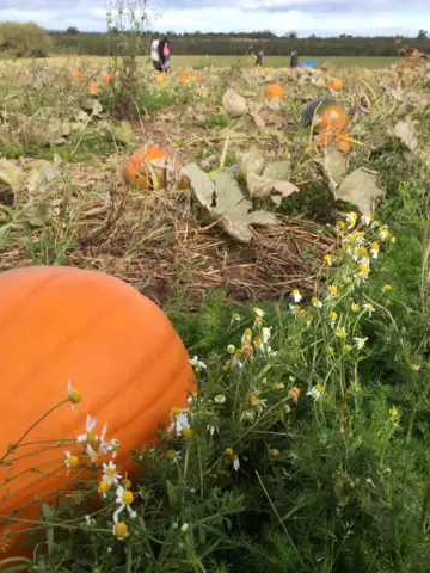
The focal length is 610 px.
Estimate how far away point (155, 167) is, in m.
3.67
